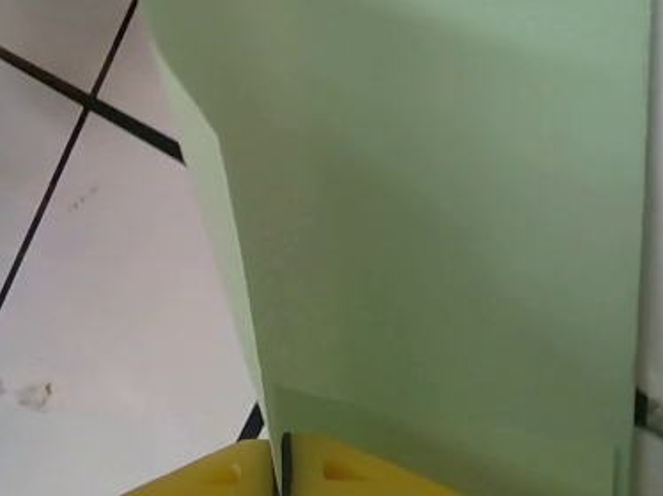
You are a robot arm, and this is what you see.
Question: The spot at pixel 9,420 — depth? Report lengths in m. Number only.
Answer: 0.17

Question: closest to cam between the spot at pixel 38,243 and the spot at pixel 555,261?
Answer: spot at pixel 555,261

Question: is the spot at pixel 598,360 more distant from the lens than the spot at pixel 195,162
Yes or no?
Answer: No.

